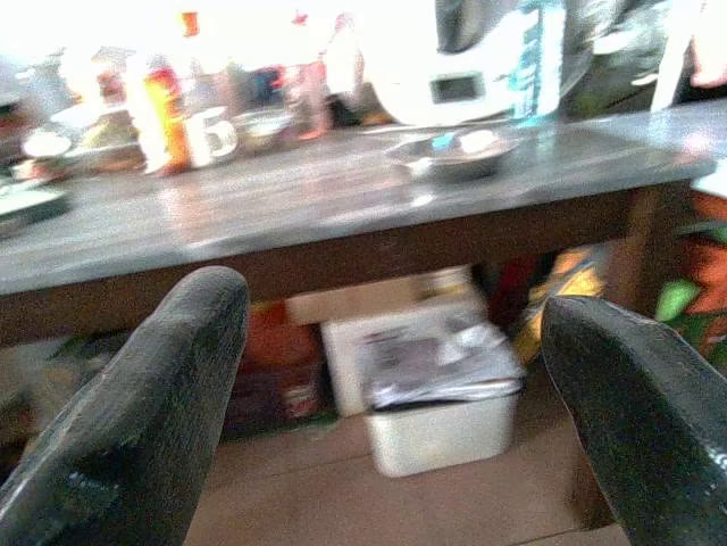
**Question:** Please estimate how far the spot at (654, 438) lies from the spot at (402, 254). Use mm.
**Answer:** About 467 mm.

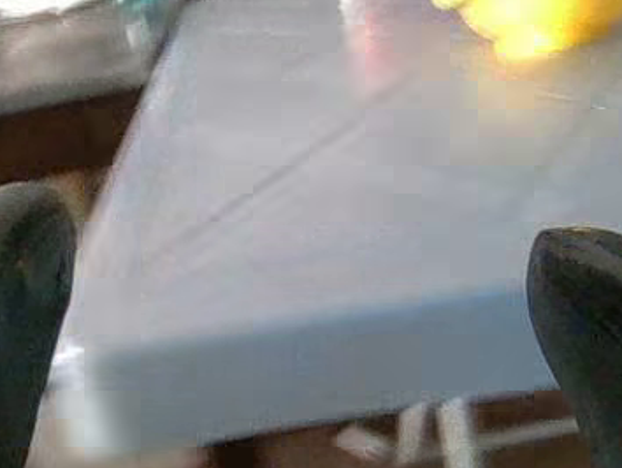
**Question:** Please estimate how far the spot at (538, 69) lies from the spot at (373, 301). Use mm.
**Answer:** About 221 mm.

